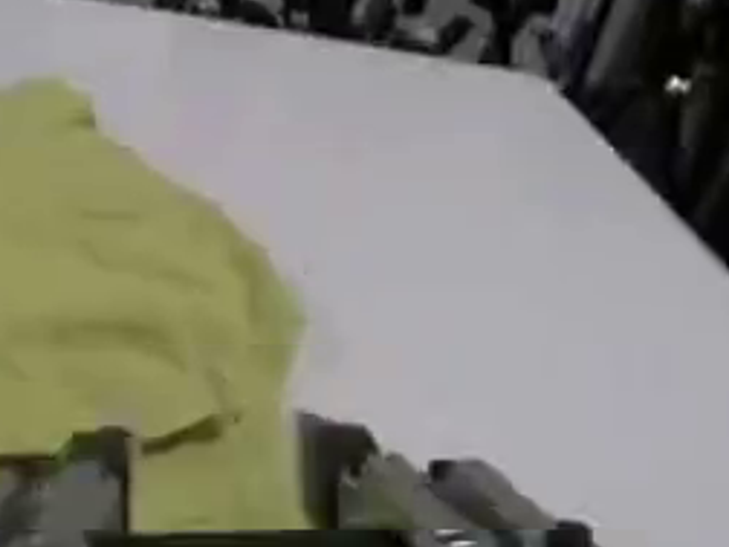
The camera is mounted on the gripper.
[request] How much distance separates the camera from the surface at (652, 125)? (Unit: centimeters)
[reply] about 134.5 cm
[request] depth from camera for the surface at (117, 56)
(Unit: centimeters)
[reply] about 61.9 cm
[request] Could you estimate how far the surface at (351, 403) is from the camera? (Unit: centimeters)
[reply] about 36.3 cm
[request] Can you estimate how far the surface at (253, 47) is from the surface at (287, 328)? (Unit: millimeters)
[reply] about 366 mm
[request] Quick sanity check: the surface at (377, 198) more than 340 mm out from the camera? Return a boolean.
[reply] true
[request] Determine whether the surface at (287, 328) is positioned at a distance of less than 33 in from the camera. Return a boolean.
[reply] true
